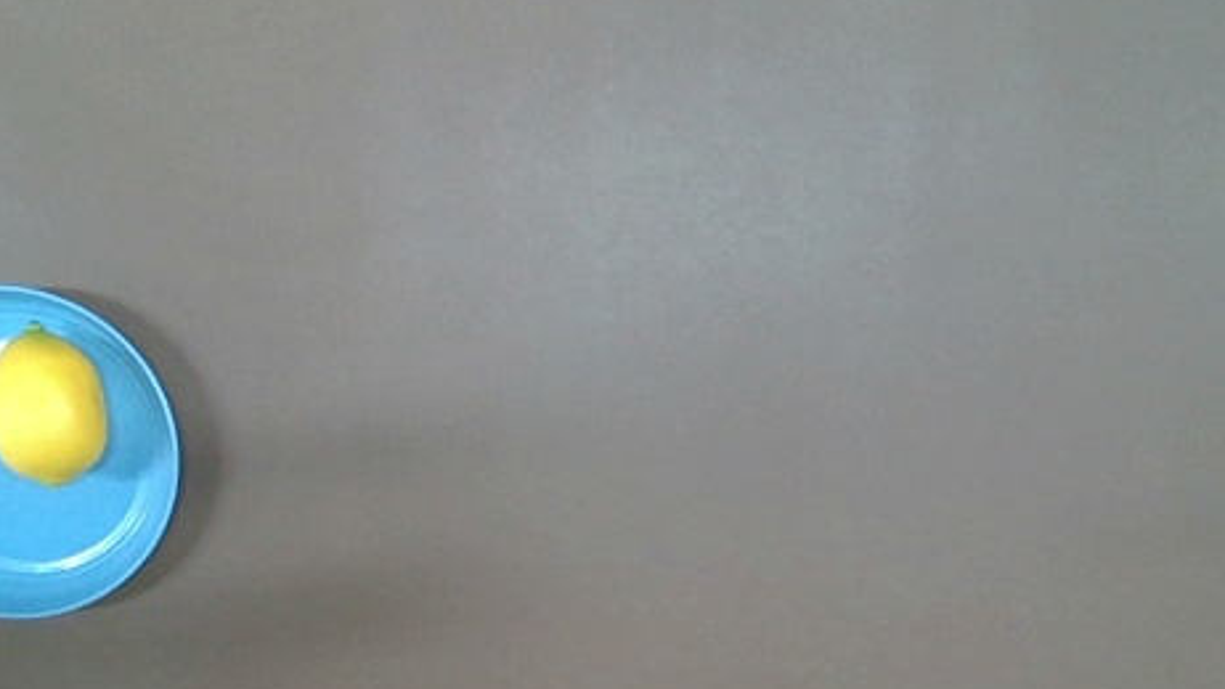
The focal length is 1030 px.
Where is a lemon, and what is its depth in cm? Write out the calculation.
Location: (46, 404)
Edge pixels: (0, 455), (92, 363)
Apparent span = √((92 − 0)² + (455 − 363)²) = 130 px
True span ≈ 7.0 cm
Depth = focal length × true span ÷ apparent span = 1030 × 7.0 ÷ 130 = 55.5 cm
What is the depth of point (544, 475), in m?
0.646
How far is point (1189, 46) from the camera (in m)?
0.622
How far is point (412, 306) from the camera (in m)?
0.627
